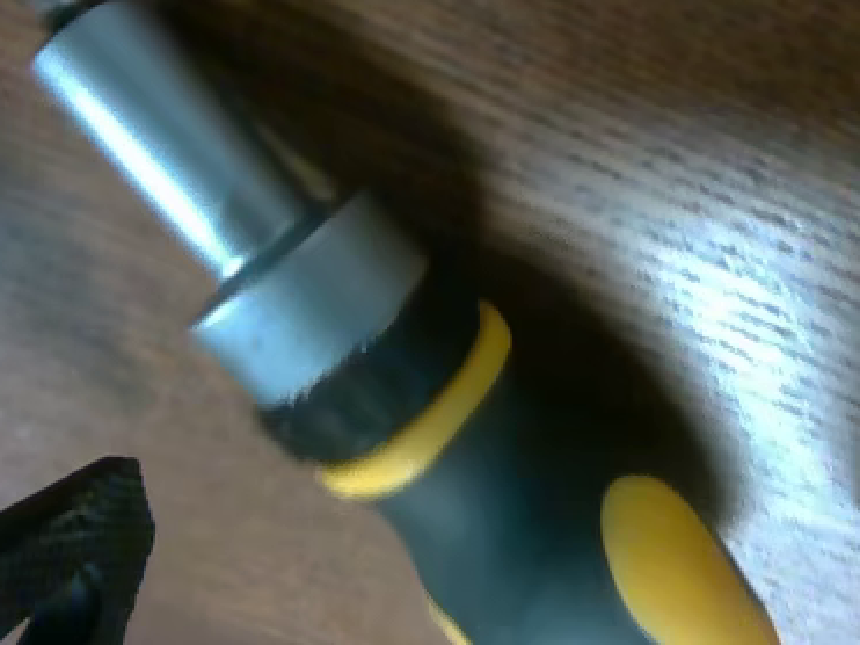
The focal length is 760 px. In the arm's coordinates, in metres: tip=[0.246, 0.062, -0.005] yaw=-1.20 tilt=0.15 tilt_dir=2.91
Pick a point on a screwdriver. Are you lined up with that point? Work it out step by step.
Screwdriver: at (566, 553)
Going straight down, the gripper lands at: (515, 445)
Gap right in the image ≈ 0.008 m
Gap up in the image ≈ 0.014 m (as if seen from straight overhead; perspective puts the point's pixel below the landing spot)
Image right, in the arm's axes = (cos(yaw), sin(yaw)) = (cos(-1.20), sin(-1.20)) = (0.362, -0.932)
Image up, in the arm's axes = (-sin(yaw), cos(yaw)) = (0.932, 0.362)
Move = gap right · image right + gap up · image up = 0.008 · (0.362, -0.932) + 0.014 · (0.932, 0.362) = (0.016, -0.002) m
New position = tip + move = (0.246, 0.062) + (0.016, -0.002) = (0.262, 0.060) m
Length of the move = √(0.016² + (-0.002)²) = 0.016 m
Lined up (within 0.02 m)? 0.016 < 0.02, so yes
